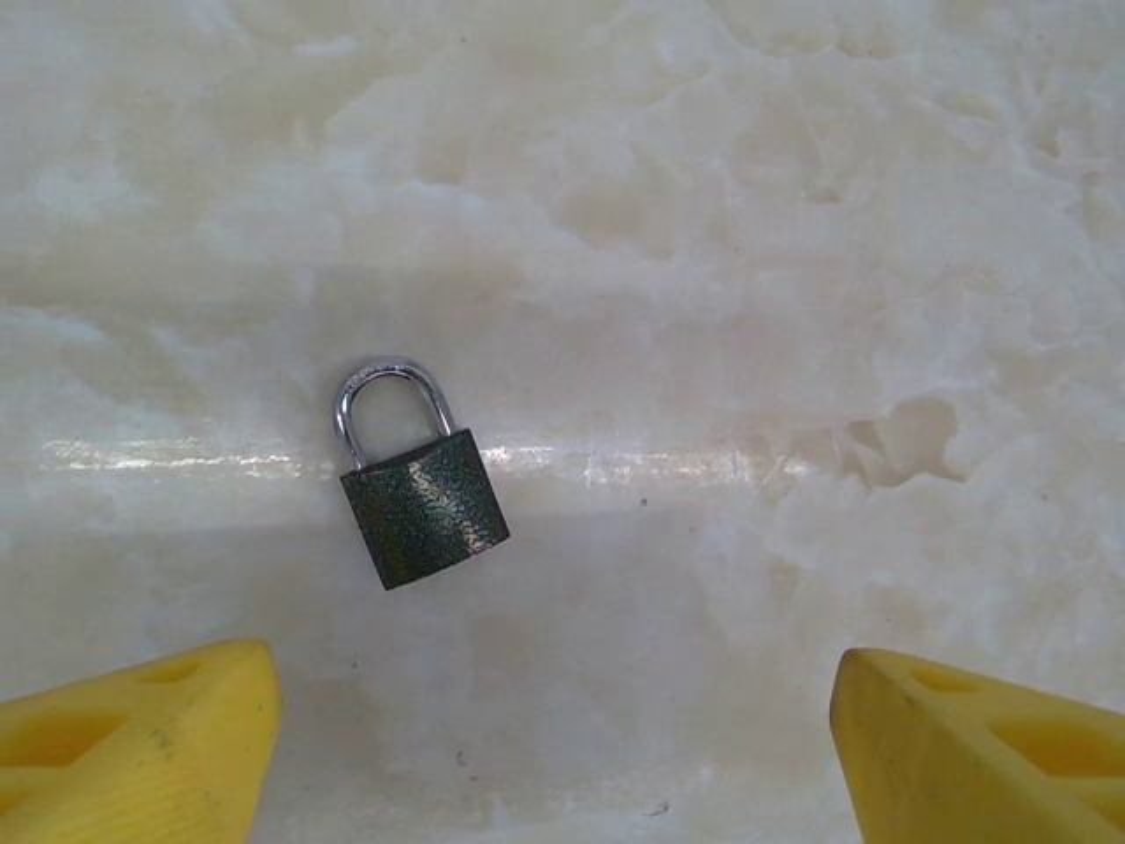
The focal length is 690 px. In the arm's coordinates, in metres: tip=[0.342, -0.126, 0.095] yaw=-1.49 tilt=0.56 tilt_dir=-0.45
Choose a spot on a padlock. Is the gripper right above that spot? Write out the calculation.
Padlock: at (422, 509)
Where the gripper would land: (455, 573)
Error right in the image ≈ -0.010 m
Error up in the image ≈ 0.018 m
Image right, in the arm's axes = (cos(yaw), sin(yaw)) = (cos(-1.49), sin(-1.49)) = (0.081, -0.997)
Image up, in the arm's axes = (-sin(yaw), cos(yaw)) = (0.997, 0.081)
Move = error right × image right + error up × image up = -0.010 × (0.081, -0.997) + 0.018 × (0.997, 0.081) = (0.017, 0.011) m
Goal = tip + move = (0.342, -0.126) + (0.017, 0.011) = (0.359, -0.115) m
Length of the move = √(0.017² + 0.011²) = 0.02025 m
Lined up (within 0.02 m)? 0.02025 ≥ 0.02, so no
